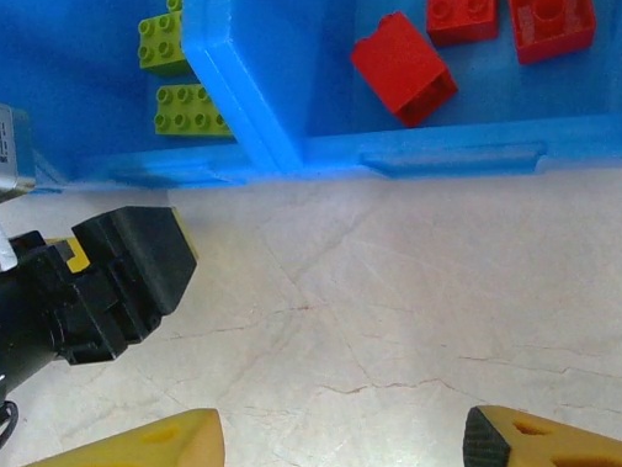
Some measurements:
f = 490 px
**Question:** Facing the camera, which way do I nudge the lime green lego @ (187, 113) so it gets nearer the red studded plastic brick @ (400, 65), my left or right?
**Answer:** left

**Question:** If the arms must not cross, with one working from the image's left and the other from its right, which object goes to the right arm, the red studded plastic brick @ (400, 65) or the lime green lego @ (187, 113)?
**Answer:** the red studded plastic brick

